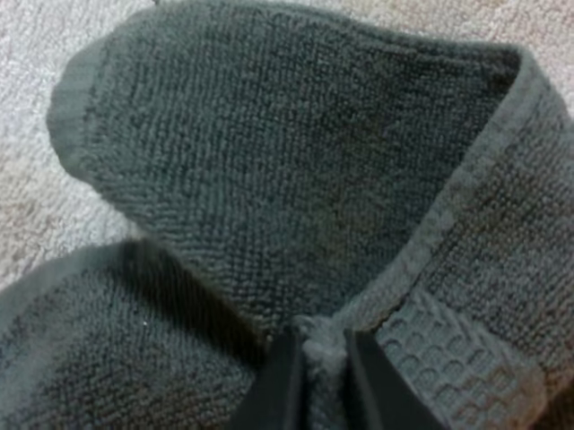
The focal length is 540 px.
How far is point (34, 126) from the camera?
19.1 cm

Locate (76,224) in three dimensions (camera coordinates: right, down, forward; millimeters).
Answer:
(-75, 0, 190)

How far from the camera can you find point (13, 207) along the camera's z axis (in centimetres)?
19.2

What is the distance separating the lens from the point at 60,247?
0.190 m

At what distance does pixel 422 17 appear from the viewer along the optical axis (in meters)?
0.192

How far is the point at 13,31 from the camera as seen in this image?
19.0cm

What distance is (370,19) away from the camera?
192 mm

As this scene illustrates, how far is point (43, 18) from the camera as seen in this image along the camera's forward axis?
0.190 meters

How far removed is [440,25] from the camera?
0.631 ft

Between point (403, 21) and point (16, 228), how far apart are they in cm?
15.3

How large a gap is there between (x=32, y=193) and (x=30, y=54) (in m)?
0.048

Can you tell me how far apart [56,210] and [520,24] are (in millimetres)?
174

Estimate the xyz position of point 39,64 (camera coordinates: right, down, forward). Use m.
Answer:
(-0.088, -0.055, 0.190)

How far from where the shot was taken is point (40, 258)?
18.9 cm

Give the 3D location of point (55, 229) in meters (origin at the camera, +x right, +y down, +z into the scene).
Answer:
(-0.083, 0.002, 0.190)
